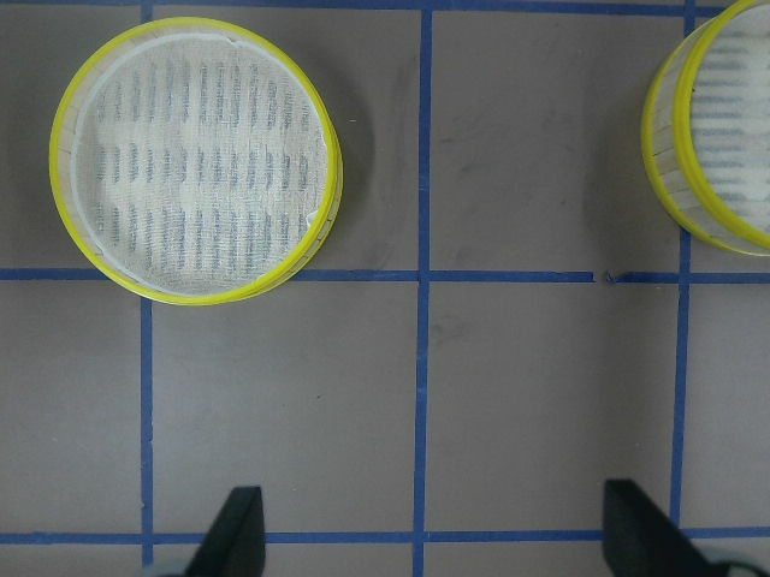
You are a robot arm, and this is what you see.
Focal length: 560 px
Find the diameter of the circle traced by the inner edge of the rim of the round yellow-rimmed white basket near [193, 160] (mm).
202
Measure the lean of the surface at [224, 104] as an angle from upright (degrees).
85
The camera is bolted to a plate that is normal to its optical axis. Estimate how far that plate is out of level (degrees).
4
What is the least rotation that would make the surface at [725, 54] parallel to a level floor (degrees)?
2
